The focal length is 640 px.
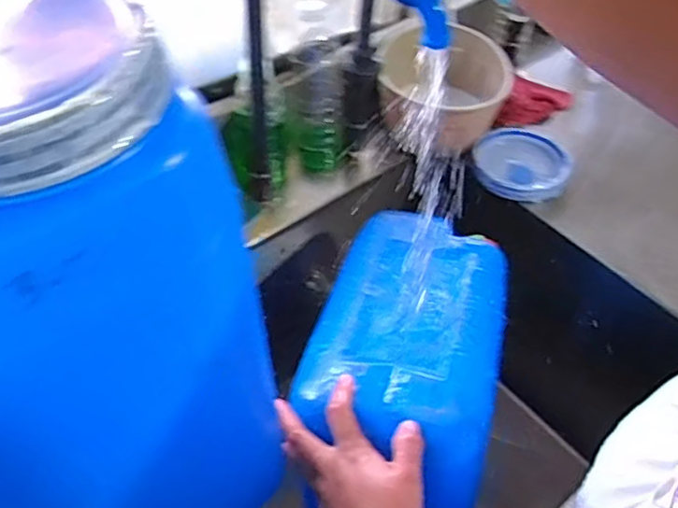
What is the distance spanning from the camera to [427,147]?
1.648 feet

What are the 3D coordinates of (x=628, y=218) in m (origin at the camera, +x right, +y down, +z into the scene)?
(0.362, -0.044, 0.805)

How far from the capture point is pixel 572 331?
950 millimetres

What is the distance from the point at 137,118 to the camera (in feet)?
0.798

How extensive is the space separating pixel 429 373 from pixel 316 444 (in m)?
0.116

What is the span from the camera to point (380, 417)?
522 millimetres

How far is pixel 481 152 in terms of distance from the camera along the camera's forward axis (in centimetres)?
83.9

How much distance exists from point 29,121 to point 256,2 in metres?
0.426

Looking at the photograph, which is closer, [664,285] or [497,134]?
[664,285]

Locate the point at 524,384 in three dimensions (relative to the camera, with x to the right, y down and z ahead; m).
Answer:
(0.285, 0.201, 0.988)

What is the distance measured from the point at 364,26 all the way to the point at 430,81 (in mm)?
394

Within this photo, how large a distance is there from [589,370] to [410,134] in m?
0.606

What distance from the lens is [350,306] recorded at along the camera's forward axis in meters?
0.623

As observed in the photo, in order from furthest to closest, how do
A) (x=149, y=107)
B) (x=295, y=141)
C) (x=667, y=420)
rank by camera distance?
(x=295, y=141) > (x=667, y=420) > (x=149, y=107)

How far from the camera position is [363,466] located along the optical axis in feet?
1.579

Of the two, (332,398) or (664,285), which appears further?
(664,285)

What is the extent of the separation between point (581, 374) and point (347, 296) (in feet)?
1.630

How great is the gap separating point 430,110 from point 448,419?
0.247 metres

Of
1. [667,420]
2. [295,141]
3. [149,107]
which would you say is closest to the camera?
[149,107]

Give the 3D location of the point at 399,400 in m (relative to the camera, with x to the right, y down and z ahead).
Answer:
(0.051, 0.122, 0.532)

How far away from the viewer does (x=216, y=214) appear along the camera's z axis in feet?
0.993

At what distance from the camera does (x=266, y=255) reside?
790mm

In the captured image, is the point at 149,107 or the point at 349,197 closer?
the point at 149,107
